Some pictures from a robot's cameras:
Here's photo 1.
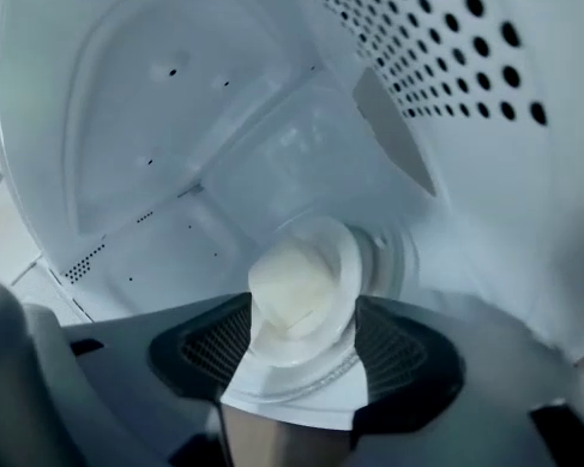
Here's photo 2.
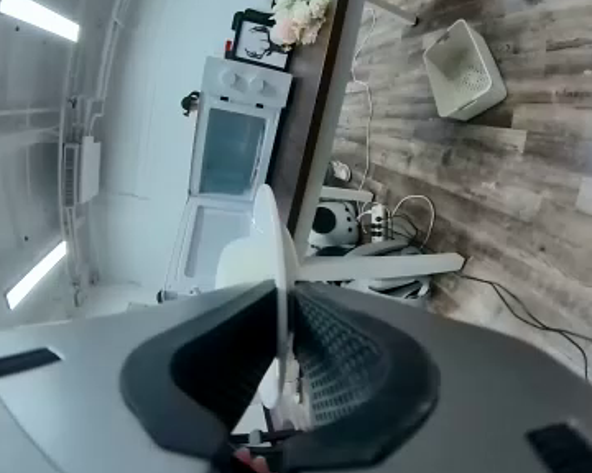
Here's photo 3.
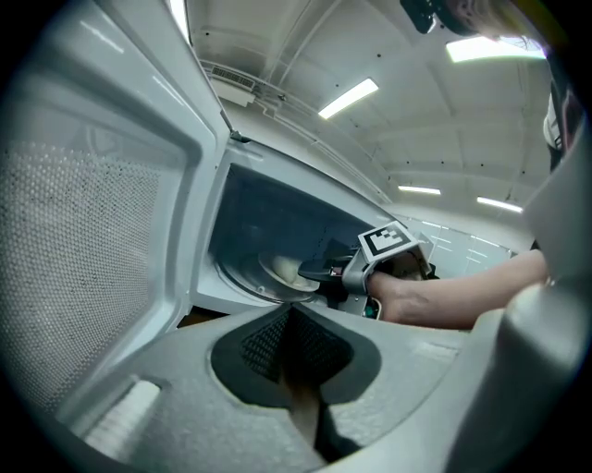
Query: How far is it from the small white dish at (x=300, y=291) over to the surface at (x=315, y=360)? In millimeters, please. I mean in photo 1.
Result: 50 mm
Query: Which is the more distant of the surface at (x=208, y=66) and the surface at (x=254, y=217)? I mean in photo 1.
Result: the surface at (x=254, y=217)
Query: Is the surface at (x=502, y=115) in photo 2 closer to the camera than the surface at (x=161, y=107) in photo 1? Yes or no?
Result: no
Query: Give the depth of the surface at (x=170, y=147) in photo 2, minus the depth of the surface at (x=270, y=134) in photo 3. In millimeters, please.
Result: 574 mm
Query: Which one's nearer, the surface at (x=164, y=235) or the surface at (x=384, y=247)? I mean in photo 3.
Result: the surface at (x=164, y=235)
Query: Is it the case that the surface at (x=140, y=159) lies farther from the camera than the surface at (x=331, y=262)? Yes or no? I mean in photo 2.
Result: yes
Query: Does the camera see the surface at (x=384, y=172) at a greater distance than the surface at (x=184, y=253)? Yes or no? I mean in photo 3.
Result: yes
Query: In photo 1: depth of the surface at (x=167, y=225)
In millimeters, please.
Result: 253 mm
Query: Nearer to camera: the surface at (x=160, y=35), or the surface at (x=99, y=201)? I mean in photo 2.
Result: the surface at (x=160, y=35)
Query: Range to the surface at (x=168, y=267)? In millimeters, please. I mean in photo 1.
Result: 236 mm
